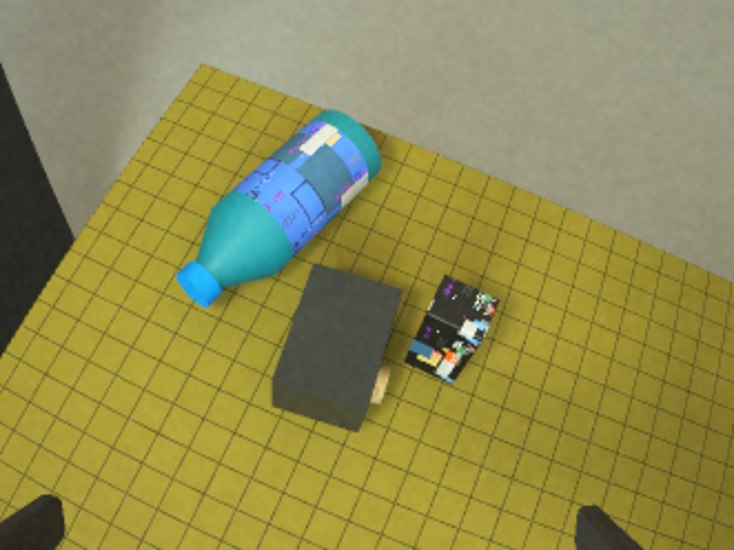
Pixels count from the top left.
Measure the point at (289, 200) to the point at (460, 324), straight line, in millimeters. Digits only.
141
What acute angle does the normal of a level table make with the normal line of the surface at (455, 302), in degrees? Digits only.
0
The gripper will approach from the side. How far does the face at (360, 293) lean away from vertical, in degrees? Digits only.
90
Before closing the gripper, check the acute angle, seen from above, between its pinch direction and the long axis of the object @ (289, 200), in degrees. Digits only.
52
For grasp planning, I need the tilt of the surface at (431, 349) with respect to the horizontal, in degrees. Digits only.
90
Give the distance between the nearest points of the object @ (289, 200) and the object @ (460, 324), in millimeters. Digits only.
94
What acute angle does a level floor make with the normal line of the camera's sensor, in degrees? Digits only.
62
